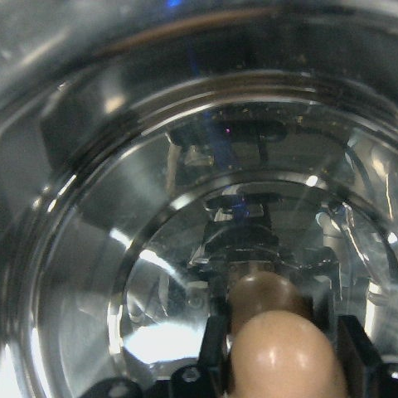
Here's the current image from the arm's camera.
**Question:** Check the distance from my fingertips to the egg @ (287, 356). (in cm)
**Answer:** Approx. 3.6 centimeters

